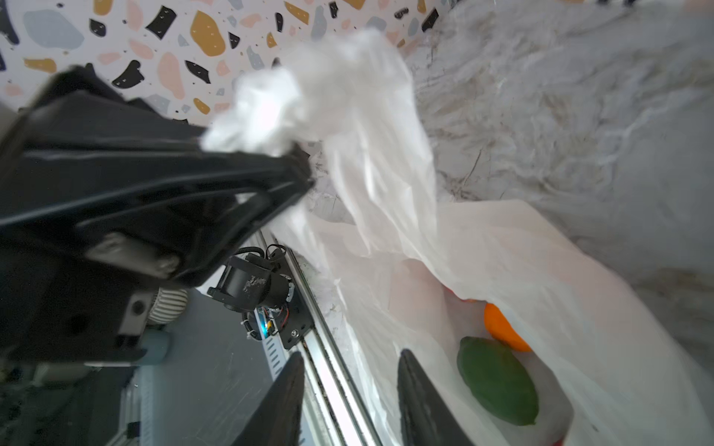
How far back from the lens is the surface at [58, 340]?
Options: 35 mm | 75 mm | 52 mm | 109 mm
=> 75 mm
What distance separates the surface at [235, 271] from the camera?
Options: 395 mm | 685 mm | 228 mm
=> 395 mm
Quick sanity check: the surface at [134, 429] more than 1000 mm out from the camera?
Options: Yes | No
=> No
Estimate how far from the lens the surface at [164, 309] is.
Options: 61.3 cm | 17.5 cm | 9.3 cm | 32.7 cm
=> 61.3 cm
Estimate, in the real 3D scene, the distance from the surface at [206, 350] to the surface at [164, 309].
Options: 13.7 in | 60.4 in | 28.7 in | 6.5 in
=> 6.5 in
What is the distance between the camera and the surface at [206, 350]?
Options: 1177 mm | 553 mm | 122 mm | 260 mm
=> 553 mm
